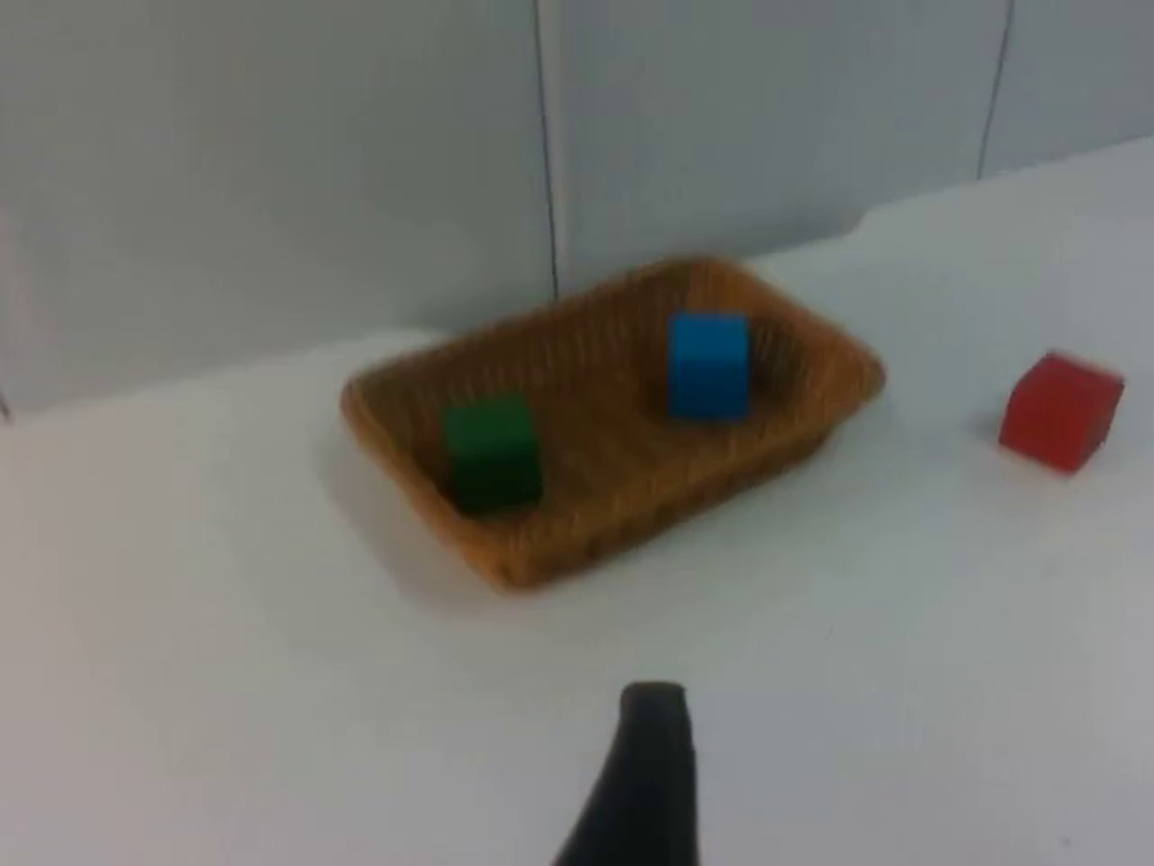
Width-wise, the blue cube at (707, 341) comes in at 4.8 centimeters.
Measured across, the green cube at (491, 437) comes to 4.9 centimeters.
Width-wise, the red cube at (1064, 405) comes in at 6.0 centimeters.
